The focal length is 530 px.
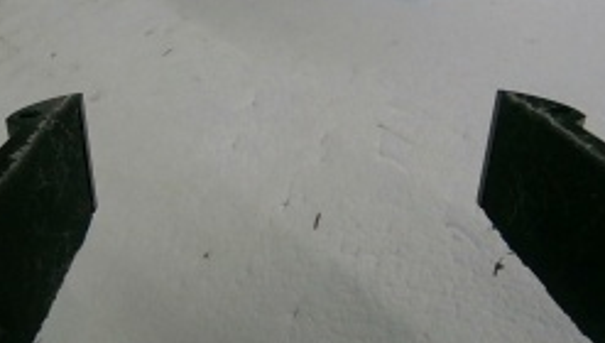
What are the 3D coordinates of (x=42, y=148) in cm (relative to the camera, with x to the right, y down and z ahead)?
(-4.3, -0.4, 8.3)

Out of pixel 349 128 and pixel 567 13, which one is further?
pixel 567 13

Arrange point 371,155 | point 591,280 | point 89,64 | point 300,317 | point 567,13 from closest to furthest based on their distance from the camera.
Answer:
point 591,280
point 300,317
point 371,155
point 89,64
point 567,13

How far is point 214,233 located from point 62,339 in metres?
0.05

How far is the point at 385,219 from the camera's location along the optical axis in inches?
6.12

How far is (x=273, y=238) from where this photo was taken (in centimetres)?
15.0

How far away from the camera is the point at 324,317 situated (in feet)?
0.45

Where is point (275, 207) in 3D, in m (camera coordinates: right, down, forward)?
(-0.008, 0.010, 0.157)

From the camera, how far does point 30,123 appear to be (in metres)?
0.09

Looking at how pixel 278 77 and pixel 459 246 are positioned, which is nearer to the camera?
pixel 459 246

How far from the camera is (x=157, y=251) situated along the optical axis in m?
0.15

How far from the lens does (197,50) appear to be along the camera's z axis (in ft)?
0.65

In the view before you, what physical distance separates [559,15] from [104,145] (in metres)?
0.18

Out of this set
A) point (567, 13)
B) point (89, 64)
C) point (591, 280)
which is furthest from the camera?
point (567, 13)

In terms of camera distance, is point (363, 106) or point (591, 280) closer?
point (591, 280)

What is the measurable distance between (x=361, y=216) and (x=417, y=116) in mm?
44

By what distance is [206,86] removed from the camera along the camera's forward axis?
18.5 centimetres

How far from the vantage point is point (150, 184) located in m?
0.16

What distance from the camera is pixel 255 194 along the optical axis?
15.9 cm

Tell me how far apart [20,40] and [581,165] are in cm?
19.7

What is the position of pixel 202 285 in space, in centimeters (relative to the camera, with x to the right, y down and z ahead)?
(-2.7, 3.0, 14.1)

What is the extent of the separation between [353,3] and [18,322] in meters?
0.18

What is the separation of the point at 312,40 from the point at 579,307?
0.460ft
